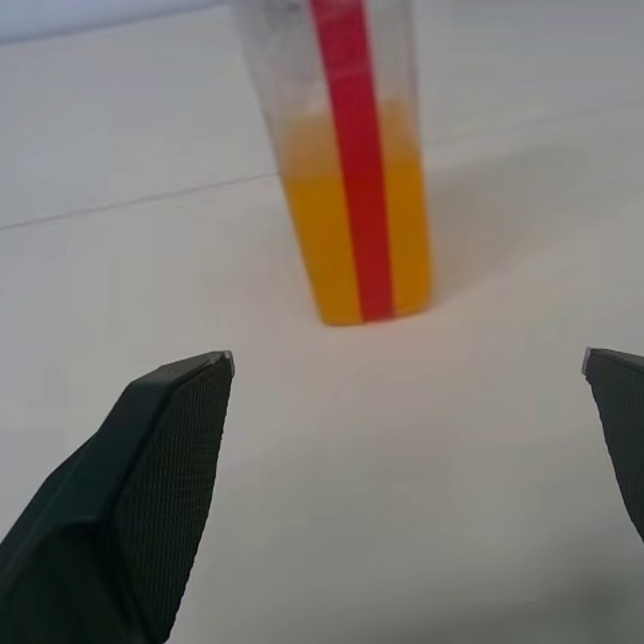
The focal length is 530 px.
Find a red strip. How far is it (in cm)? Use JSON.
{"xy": [353, 110], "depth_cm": 14.0}
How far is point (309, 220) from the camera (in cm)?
16.2
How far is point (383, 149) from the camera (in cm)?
14.9
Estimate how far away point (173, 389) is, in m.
0.075
